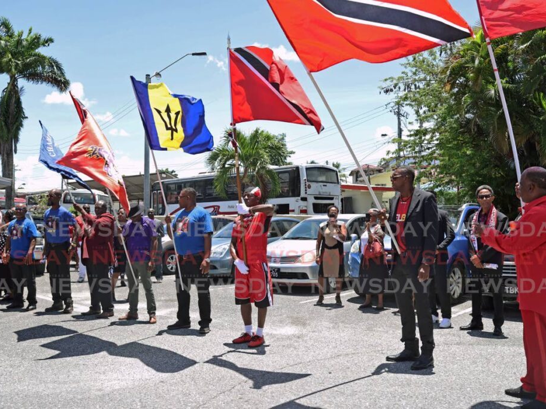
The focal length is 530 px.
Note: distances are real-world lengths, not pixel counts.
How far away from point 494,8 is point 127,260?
646cm

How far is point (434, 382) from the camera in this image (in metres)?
4.61

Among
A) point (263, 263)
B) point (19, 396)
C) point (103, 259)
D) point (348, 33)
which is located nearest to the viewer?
point (19, 396)

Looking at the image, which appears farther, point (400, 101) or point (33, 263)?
point (400, 101)

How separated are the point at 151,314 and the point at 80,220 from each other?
492cm

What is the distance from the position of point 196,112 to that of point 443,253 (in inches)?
159

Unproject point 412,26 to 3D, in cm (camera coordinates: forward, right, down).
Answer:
(501, 132, -168)

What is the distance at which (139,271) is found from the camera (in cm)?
776

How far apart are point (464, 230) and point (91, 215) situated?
6150 mm

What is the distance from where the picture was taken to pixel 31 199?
51.7m

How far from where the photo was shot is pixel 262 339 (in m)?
6.20

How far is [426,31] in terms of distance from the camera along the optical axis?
196 inches

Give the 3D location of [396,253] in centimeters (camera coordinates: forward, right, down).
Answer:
(534, 124, 49)

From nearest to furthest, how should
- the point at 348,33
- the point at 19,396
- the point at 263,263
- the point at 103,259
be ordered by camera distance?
the point at 19,396 < the point at 348,33 < the point at 263,263 < the point at 103,259

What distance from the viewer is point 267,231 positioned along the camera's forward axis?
6375 mm

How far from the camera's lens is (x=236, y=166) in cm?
619

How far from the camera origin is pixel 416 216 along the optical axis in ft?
16.9

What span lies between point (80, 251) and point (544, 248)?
10.2 meters

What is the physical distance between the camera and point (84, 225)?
30.8 feet

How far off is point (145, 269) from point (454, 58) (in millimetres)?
16437

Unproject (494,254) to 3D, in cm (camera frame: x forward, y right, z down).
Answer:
(669, 278, 63)

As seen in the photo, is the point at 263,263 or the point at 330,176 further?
the point at 330,176

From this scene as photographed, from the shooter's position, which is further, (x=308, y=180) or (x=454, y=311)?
(x=308, y=180)
